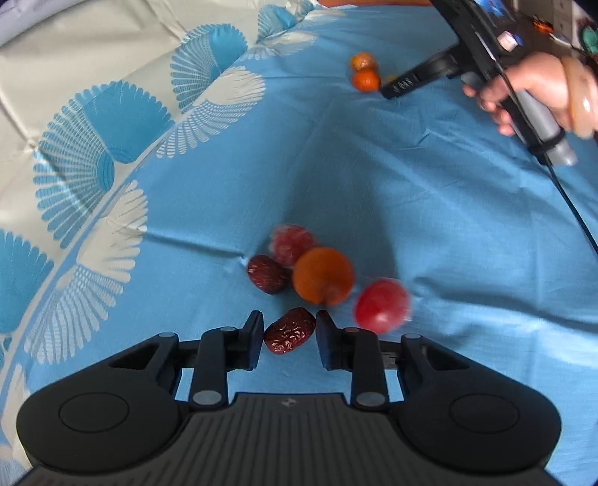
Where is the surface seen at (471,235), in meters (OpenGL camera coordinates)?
(0.117, 0.009, -0.154)

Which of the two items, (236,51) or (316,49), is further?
(236,51)

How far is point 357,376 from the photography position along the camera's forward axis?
0.071 meters

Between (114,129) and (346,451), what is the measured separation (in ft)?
1.416

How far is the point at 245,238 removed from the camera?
20.8 centimetres

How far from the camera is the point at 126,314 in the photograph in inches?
7.89

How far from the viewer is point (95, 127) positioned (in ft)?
0.938

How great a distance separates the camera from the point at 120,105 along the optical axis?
311 mm

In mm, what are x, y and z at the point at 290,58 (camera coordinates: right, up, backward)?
(-1, 347, -419)

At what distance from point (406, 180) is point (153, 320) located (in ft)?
0.723

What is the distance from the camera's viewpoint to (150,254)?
232 millimetres

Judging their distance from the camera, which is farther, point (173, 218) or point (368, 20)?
point (368, 20)

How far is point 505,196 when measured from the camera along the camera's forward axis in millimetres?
160

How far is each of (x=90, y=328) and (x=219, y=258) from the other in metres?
0.151

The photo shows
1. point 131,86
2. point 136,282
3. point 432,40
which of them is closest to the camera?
point 136,282

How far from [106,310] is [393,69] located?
0.454 metres

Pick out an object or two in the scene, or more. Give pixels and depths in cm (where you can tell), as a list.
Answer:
- wrinkled red date [289,330]: 13.7 cm
- pale bangle [580,97]
- big orange [323,276]: 14.6 cm
- red round fruit [381,305]: 13.4 cm
- pink-red wrapped fruit [290,244]: 17.3 cm
- dark red date [265,274]: 17.4 cm

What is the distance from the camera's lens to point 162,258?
22.3 centimetres
